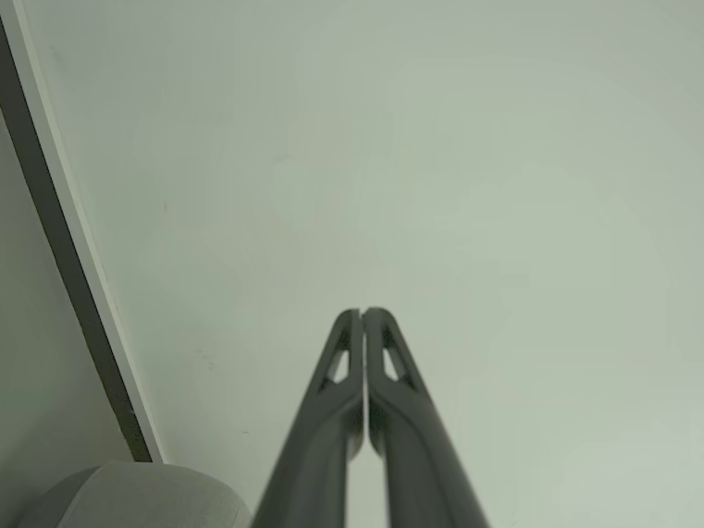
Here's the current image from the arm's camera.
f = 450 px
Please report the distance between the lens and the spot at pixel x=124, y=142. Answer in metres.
Estimated at 0.629 metres.
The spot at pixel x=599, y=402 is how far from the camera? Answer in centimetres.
Close to 82.3 centimetres.
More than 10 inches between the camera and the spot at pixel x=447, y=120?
Yep
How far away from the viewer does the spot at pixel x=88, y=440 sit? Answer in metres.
It's roughly 0.801 metres from the lens.
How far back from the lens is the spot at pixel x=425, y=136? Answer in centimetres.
Its depth is about 60.9 centimetres.
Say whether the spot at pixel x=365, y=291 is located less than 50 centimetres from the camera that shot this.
Nope
